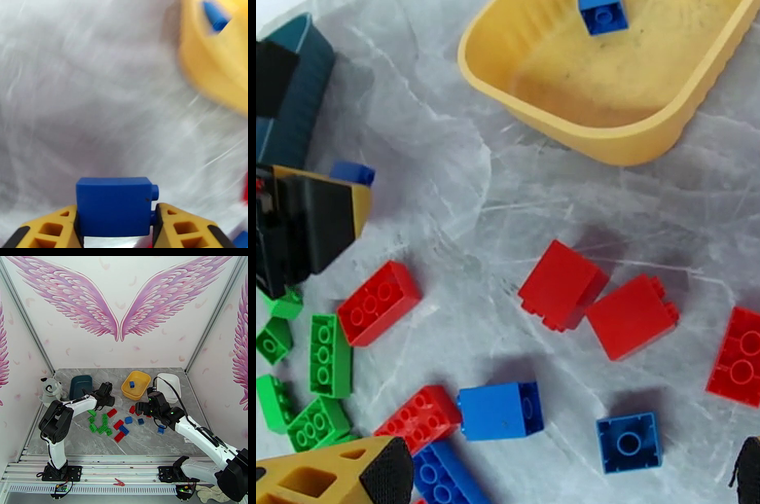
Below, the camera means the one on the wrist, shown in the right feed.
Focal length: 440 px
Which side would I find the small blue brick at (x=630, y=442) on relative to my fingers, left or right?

right

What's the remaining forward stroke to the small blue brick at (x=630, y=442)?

approximately 9.1 cm

